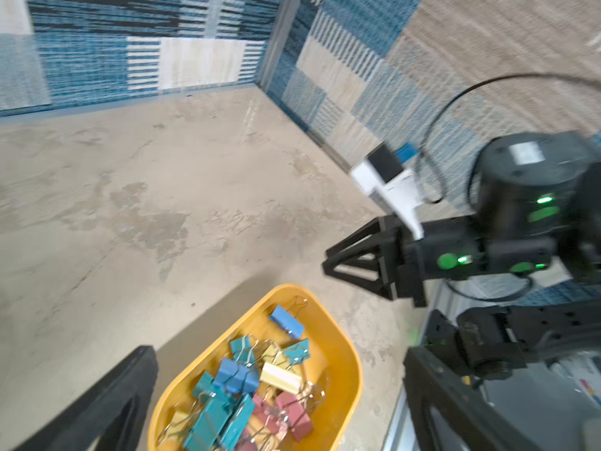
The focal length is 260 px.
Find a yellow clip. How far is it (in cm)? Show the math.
Location: (275, 375)
Endpoints: (261, 370), (300, 386)
Apparent size = √((300 − 261)² + (386 − 370)²) = 42 px
Actual size ≈ 5.1 cm
Distance from the camera = focal length × actual size / apparent size = 260 × 5.1 / 42 = 31.6 cm
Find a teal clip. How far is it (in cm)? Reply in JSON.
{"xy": [234, 429], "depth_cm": 28.0}
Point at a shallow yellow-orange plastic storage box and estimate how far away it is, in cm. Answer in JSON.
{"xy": [332, 366], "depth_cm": 37.8}
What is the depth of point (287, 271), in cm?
46.4
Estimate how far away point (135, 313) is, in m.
0.332
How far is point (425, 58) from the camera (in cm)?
55.3
